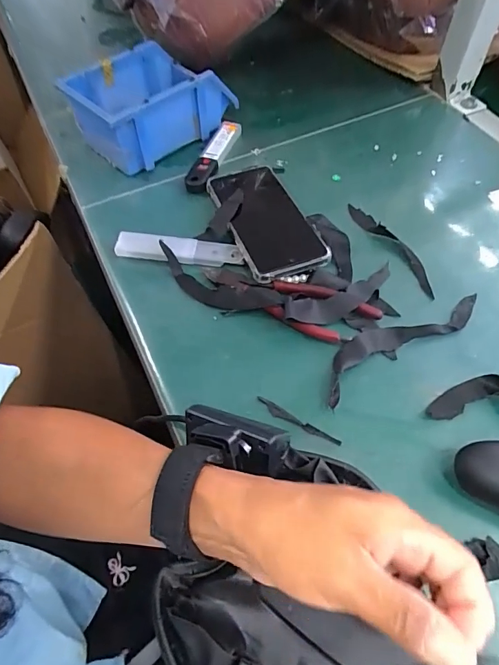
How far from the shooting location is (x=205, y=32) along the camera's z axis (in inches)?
21.27

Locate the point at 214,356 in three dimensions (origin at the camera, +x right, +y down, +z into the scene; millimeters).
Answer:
(-32, 22, 397)

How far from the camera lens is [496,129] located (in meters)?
0.54

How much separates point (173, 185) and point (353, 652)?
1.508ft

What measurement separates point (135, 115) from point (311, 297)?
0.28m

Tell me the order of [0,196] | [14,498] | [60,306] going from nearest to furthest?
[14,498]
[60,306]
[0,196]

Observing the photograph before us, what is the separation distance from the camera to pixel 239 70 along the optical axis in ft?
2.04

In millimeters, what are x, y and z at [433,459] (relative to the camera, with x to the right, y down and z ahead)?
(140, 97, 325)

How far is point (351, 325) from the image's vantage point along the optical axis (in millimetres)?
390

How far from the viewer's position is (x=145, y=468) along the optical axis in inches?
9.70

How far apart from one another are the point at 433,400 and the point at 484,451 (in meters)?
0.06

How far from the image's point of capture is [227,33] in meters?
0.55

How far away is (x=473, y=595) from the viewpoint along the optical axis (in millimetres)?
186

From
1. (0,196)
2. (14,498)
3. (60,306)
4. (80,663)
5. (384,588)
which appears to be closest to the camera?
(384,588)

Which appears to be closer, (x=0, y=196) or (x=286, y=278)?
(x=286, y=278)

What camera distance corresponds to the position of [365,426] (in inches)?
13.37

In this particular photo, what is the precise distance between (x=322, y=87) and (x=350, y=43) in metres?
0.11

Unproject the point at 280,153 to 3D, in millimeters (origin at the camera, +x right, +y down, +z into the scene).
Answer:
(38, -224, 532)

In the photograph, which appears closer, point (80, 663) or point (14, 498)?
point (14, 498)

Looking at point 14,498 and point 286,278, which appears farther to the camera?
point 286,278

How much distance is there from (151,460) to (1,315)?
1.180 ft

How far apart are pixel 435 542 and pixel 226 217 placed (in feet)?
1.15

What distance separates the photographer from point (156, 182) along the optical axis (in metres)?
0.51
